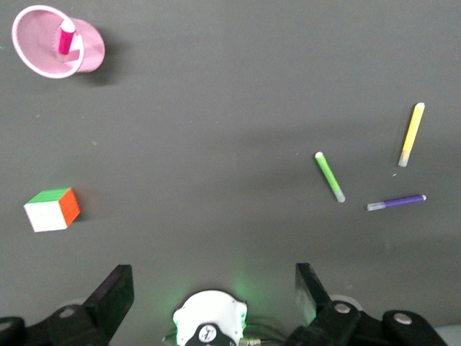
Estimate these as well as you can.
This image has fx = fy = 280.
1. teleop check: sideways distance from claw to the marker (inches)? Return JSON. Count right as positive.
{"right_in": -8.5}
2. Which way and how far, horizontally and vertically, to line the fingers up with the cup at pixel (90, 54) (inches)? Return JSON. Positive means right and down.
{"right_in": -8.1, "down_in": -8.8}
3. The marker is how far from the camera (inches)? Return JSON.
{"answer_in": 14.9}
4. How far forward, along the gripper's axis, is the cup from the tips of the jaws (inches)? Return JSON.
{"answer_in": 10.9}
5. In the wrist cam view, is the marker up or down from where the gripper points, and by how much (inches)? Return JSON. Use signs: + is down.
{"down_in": -9.1}
